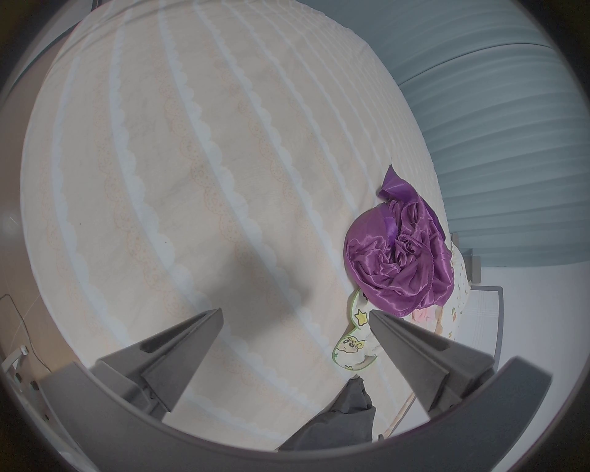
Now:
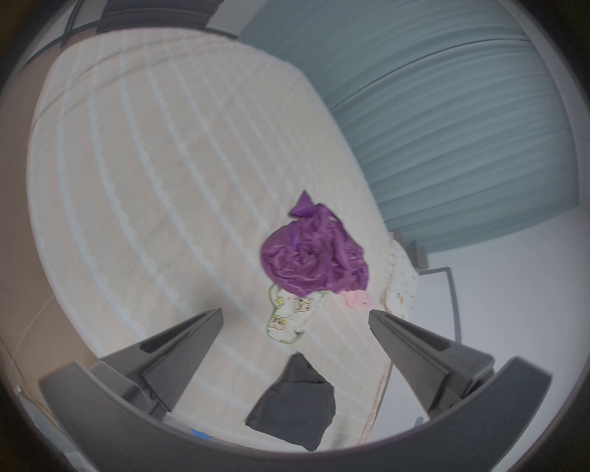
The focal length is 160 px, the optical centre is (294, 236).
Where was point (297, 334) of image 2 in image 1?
[366, 358]
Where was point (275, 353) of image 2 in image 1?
[333, 380]
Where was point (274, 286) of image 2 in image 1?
[355, 294]
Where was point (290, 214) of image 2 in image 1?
[380, 193]
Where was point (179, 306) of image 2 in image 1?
hidden
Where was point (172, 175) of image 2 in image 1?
[221, 104]
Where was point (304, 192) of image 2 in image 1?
[391, 167]
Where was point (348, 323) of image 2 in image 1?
hidden
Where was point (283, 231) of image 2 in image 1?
[376, 216]
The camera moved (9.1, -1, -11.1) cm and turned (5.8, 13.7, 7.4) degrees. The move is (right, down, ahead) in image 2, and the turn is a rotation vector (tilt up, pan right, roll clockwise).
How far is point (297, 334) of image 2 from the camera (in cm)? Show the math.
Same point in image 1: (366, 358)
Lens distortion: too large to triangulate
Estimated depth ~ 33.2 cm
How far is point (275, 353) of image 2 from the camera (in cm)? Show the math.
Same point in image 1: (333, 380)
Lens distortion: too large to triangulate
Estimated depth ~ 30.1 cm
